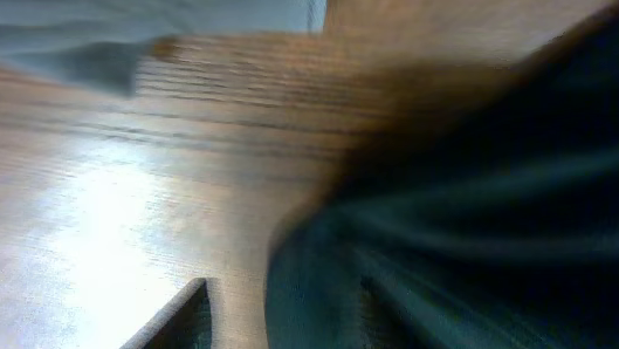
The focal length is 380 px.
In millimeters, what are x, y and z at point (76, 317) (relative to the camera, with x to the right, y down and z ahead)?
(-128, 79, 203)

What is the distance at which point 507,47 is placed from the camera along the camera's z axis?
0.108 meters

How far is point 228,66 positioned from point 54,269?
14.6 centimetres

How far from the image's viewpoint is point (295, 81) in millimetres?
119

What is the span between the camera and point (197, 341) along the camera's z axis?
2.76 inches

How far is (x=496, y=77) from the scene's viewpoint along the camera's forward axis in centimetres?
11.2

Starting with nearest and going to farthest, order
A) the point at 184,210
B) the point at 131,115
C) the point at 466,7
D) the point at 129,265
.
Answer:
the point at 466,7 → the point at 131,115 → the point at 184,210 → the point at 129,265

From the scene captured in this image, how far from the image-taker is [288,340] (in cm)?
18.1

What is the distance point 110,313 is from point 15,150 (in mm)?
99

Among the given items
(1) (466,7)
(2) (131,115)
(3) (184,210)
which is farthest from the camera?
(3) (184,210)

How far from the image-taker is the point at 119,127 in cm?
13.4

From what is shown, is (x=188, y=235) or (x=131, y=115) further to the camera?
(x=188, y=235)

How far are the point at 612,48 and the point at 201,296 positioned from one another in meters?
0.123

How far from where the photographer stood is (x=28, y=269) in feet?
0.607

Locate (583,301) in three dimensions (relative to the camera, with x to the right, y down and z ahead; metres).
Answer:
(0.090, 0.042, 0.131)

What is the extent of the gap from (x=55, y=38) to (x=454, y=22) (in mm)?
102

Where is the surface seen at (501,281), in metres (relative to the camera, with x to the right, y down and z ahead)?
(0.065, 0.036, 0.134)

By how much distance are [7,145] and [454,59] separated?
16.8cm

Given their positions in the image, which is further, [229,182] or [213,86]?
[229,182]

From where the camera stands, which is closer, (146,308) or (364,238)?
(364,238)

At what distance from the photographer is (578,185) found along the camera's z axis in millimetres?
117

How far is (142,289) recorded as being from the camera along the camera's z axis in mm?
183

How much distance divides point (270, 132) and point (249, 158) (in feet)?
0.044
